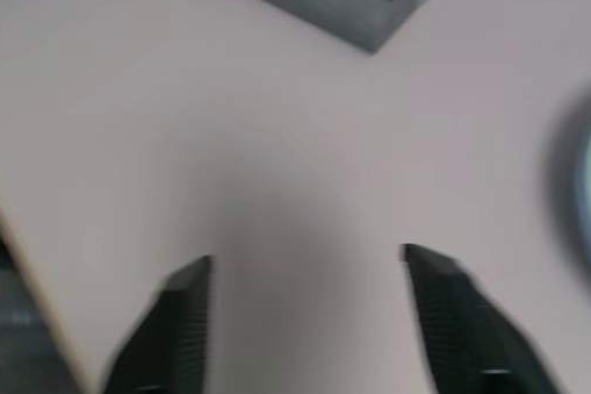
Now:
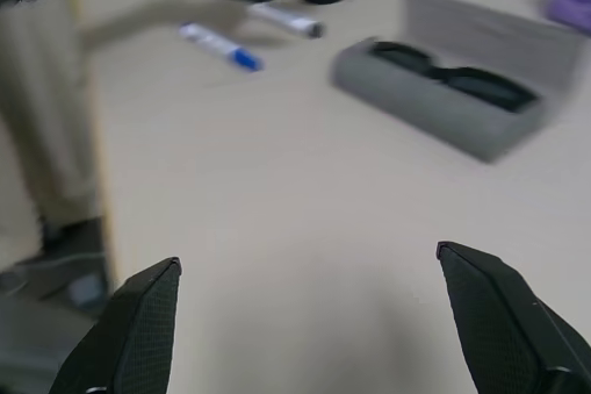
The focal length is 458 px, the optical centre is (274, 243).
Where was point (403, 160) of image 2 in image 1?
[288, 61]
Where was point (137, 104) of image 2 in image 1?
out of view
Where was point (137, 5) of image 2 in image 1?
out of view
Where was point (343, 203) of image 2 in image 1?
[233, 121]
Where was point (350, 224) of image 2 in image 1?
[244, 145]
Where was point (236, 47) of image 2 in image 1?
out of view
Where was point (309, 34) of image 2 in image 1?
out of view
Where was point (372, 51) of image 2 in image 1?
out of view
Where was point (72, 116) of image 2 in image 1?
out of view
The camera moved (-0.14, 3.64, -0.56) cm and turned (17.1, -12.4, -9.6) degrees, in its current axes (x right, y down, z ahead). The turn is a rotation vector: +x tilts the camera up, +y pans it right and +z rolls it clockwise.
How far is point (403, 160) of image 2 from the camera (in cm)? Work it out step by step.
Match in image 1: (288, 61)
Lens distortion: small
Corrected for the turn = (288, 61) rotated by (-17.1, 12.4, 9.6) degrees = (404, 215)
Disparity in y = 215 - 160 = 55 px
Pixels from centre = 215 - 243 = -28 px
Depth = (focal length · move down - pixels from centre · move ahead) / disparity = (458 · 3.64 - (-28) · (-0.56)) / 55 = (1667.12 - 15.68) / 55 = 1651.44 / 55 = 30.0 cm
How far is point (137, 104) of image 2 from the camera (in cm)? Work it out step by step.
Match in image 1: out of view, so can't triangulate
Estimated depth ≈ 39.5 cm
